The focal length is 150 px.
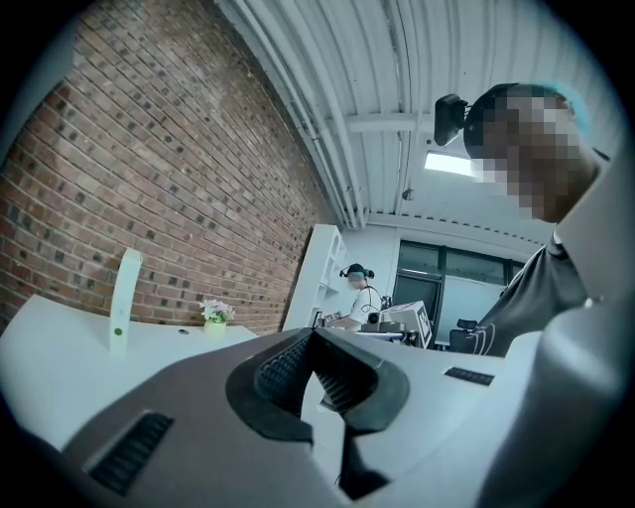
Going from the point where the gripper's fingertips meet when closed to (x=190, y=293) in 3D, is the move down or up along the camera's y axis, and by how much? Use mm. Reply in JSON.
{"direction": "down", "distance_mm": 163}

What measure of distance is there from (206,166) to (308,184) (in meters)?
1.122

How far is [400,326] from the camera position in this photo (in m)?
0.191

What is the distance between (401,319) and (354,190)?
195.0cm

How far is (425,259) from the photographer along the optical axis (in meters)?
2.596

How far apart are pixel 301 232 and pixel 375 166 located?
1.405m

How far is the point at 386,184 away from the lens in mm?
2055

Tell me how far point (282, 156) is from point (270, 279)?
3.574 ft

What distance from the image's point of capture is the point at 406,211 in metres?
2.497

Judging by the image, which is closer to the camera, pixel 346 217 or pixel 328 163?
pixel 328 163

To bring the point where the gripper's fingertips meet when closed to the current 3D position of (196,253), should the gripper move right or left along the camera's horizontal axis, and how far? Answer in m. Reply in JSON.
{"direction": "left", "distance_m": 0.650}

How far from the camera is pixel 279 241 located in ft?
4.367

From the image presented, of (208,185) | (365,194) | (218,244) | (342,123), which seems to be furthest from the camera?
(365,194)

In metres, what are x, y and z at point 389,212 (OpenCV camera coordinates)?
(1.463, -0.811, 2.703)

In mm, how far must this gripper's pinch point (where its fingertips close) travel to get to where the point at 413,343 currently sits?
161

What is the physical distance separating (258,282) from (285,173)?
0.973m

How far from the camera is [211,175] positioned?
0.680 metres

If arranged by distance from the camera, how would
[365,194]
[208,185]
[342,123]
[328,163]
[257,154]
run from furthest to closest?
[365,194] → [328,163] → [342,123] → [257,154] → [208,185]

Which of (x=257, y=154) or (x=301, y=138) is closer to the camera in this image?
(x=257, y=154)

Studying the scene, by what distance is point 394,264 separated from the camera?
2.461 meters

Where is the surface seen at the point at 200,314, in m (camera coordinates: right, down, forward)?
(-0.684, 0.361, 0.738)

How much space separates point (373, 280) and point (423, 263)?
3.822 ft

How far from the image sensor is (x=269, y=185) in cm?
109.4

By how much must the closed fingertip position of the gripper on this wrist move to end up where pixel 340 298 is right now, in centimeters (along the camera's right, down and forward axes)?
(40.7, 65.1, 220.1)

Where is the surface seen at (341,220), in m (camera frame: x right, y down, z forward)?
(0.533, -0.659, 2.888)

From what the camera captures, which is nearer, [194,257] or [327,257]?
[194,257]

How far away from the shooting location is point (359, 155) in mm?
1720
